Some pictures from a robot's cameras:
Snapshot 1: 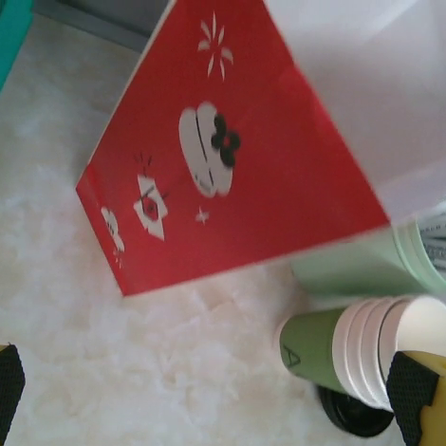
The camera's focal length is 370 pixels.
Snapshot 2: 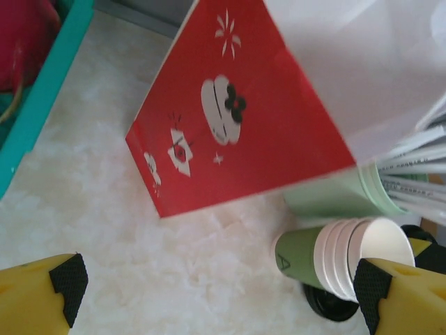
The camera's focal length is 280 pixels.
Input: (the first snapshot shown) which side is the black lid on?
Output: Right
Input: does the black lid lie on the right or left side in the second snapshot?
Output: Right
